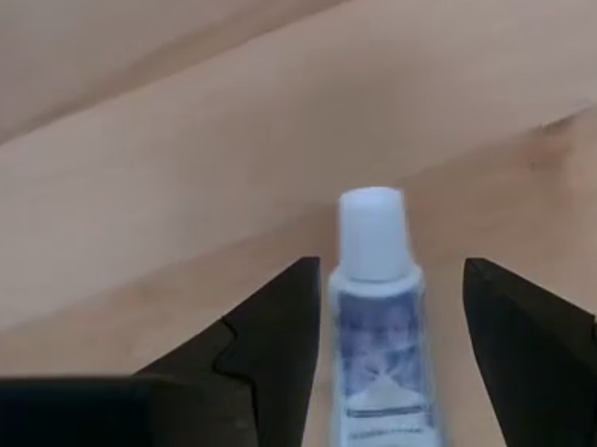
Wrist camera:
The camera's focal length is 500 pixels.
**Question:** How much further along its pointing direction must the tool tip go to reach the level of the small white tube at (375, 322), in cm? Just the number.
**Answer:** 1.4

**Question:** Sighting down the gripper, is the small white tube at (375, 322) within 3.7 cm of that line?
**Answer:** Yes

